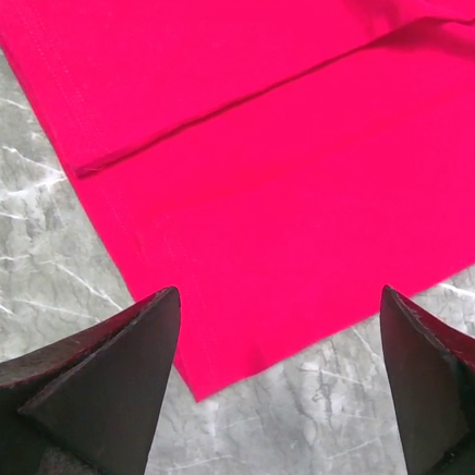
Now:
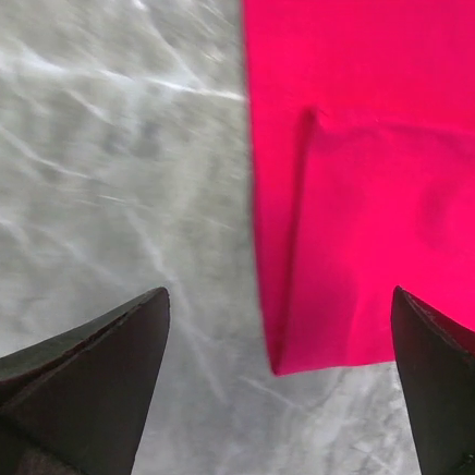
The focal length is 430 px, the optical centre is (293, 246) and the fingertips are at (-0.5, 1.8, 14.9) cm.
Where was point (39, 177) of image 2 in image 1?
[0, 268]
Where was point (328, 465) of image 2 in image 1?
[292, 393]
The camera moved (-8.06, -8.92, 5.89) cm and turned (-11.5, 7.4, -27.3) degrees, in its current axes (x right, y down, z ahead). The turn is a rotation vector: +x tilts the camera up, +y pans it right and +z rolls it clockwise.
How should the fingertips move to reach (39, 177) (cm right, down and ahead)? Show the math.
Same point in image 1: (0, 268)
Lens distortion: small
With the camera's turn undone = (0, 268) rotated by (11.5, -7.4, 27.3) degrees = (-55, 8)
Shift in y = 8 - 177 = -169 px
Pixels from centre = 8 - 246 = -238 px
Depth = (focal length × move down - pixels from centre × move ahead) / shift = (430 × (-8.92) - (-238) × 5.89) / (-169) = (-3835.6 - (-1401.82)) / (-169) = -2433.78 / (-169) = 14.4 cm
Right of the camera = (x - centre x) × depth / focal length = (39 - 293) × 14.4 / 430 = -8.5 cm
Down from the camera = (y - centre y) × depth / focal length = (177 - 246) × 14.4 / 430 = -2.3 cm
From the fingertips = (right, down, depth) - fingertips = (-8.5, -2.3, 14.4) - (-0.5, 1.8, 14.9) = (-8.0, -4.1, -0.5) cm
If I closed now, would that point be between the fingertips? no
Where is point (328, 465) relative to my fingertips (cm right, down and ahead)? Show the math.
Same point in image 1: (292, 393)
Lens distortion: small
With the camera's turn undone = (292, 393) rotated by (11.5, -7.4, 27.3) degrees = (193, 277)
Shift in y = 277 - 465 = -188 px
Pixels from centre = 277 - 246 = 31 px
Depth = (focal length × move down - pixels from centre × move ahead) / shift = (430 × (-8.92) - 31 × 5.89) / (-188) = (-3835.6 - 182.59) / (-188) = -4018.19 / (-188) = 21.4 cm
Right of the camera = (x - centre x) × depth / focal length = (328 - 293) × 21.4 / 430 = 1.7 cm
Down from the camera = (y - centre y) × depth / focal length = (465 - 246) × 21.4 / 430 = 10.9 cm
From the fingertips = (right, down, depth) - fingertips = (1.7, 10.9, 21.4) - (-0.5, 1.8, 14.9) = (2.2, 9.1, 6.5) cm
If I closed now, would that point be between the fingertips? no
